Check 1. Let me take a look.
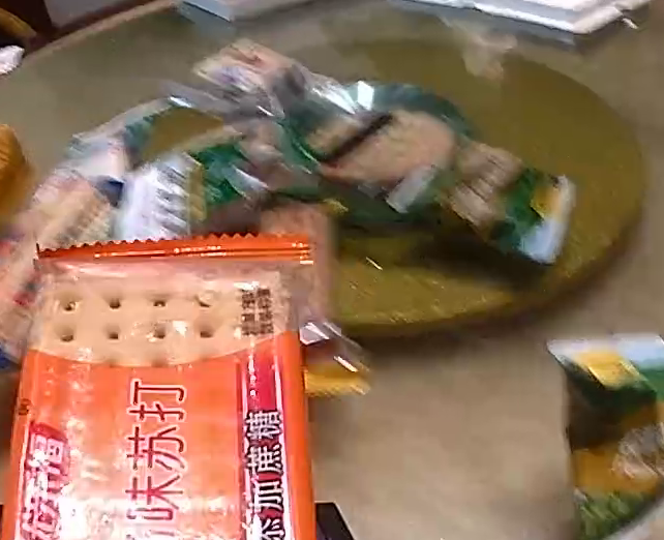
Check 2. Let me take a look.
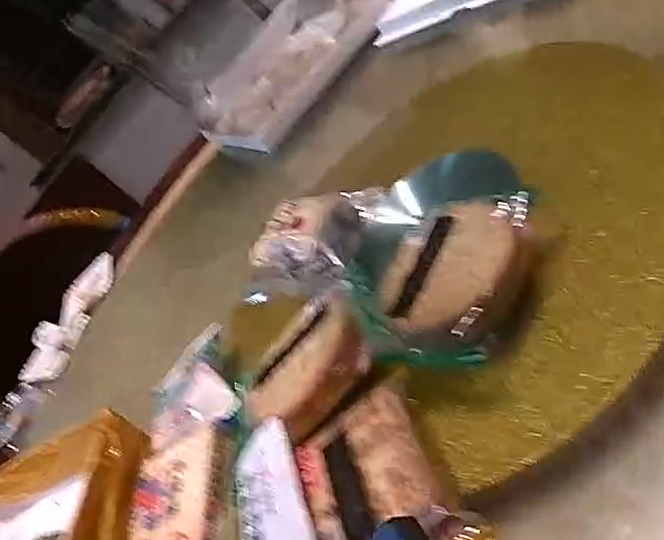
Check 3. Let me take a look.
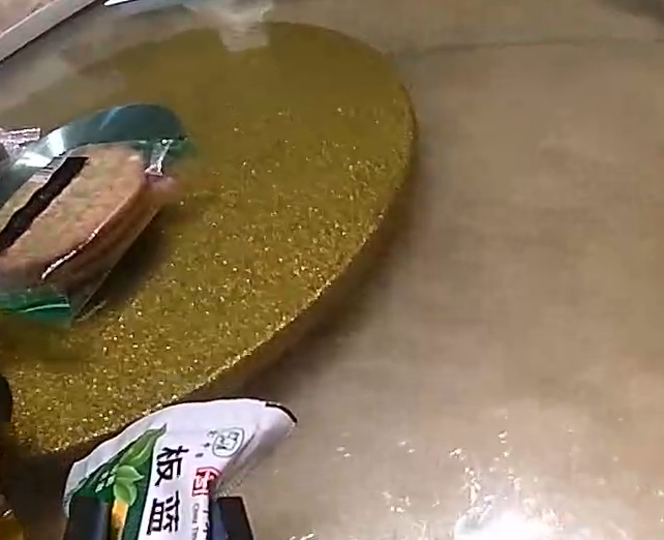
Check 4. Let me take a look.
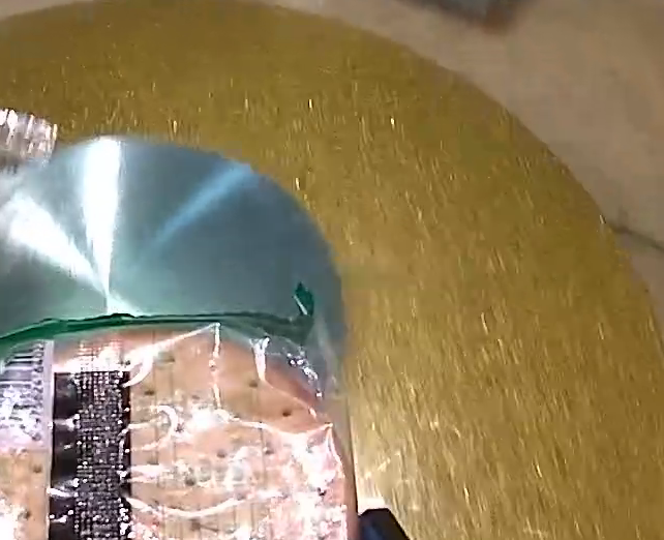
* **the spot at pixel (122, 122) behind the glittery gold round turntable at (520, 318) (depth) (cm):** 2.7
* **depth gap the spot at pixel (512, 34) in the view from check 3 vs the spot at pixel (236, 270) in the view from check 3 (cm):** 11.6
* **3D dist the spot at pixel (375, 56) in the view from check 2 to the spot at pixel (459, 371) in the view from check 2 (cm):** 43.4
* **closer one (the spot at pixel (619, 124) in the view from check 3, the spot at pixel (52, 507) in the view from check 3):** spot at pixel (52, 507) in the view from check 3
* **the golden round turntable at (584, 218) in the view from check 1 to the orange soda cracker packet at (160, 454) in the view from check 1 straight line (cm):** 24.8
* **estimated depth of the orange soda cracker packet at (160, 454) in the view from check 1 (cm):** 11.0
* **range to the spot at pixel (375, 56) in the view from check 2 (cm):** 62.6
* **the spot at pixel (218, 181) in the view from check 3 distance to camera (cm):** 26.4
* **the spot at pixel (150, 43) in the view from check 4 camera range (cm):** 23.5
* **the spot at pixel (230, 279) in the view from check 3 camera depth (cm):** 21.8
